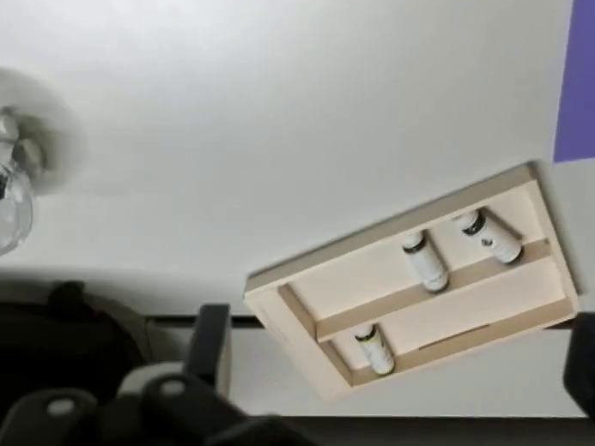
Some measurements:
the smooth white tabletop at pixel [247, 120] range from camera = 51.9 cm
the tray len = 28.5 cm
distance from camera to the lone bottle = 66.2 cm
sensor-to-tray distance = 63.3 cm
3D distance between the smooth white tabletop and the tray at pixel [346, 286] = 20.4 cm
